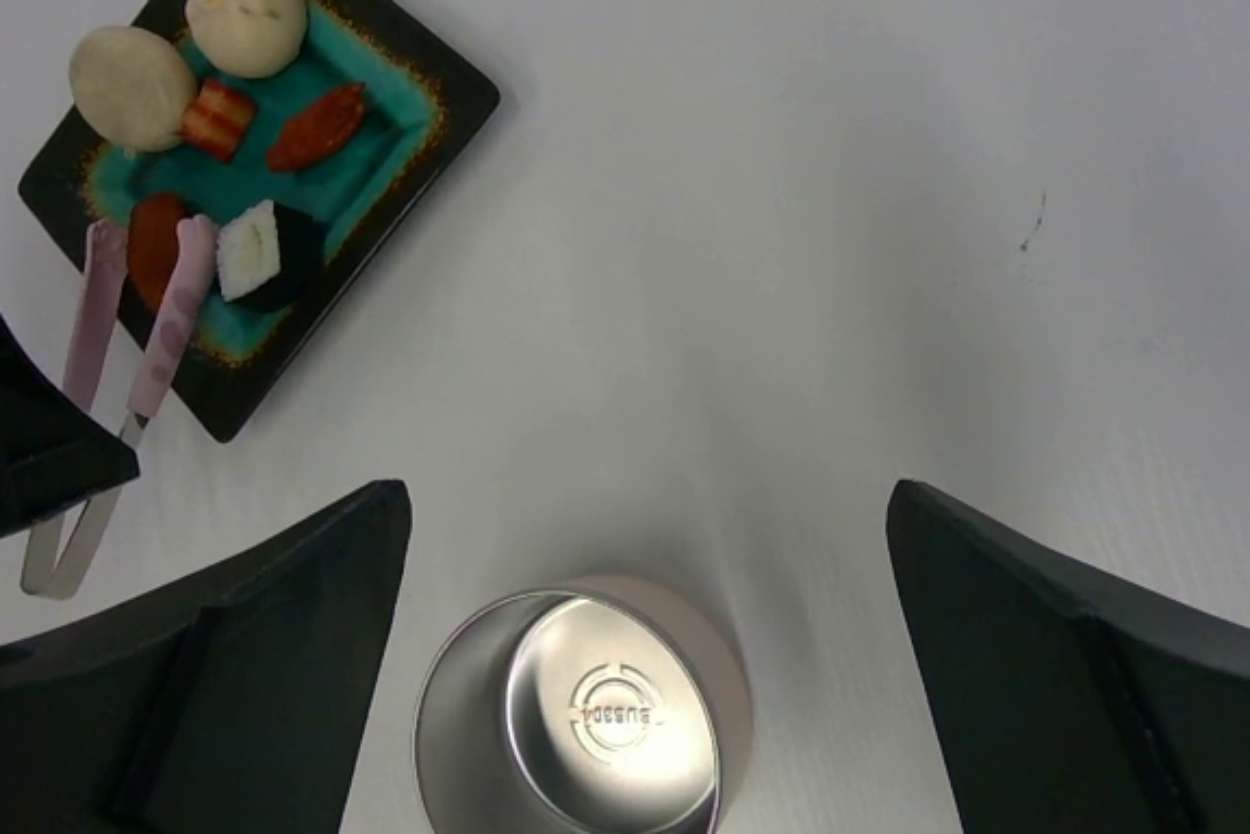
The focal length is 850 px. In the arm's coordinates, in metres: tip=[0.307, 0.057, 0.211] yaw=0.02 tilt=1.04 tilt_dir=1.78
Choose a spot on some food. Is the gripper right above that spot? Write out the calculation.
Food: pixel (244, 11)
Going straight down, the gripper lands at: (810, 507)
Offset right in the picture ~ -0.244 m
Offset up in the picture ~ 0.231 m
Picture right, in the arm's axes = (cos(yaw), sin(yaw)) = (cos(0.02), sin(0.02)) = (1.000, 0.020)
Picture up, in the arm's axes = (-sin(yaw), cos(yaw)) = (-0.020, 1.000)
Move = offset right * picture right + offset up * picture up = -0.244 * (1.000, 0.020) + 0.231 * (-0.020, 1.000) = (-0.249, 0.226) m
New position = tip + move = (0.307, 0.057) + (-0.249, 0.226) = (0.058, 0.283) m
Length of the move = sqrt((-0.249)**2 + 0.226**2) = 0.336 m
Lined up (within 0.02 m)? 0.336 >= 0.02, so no
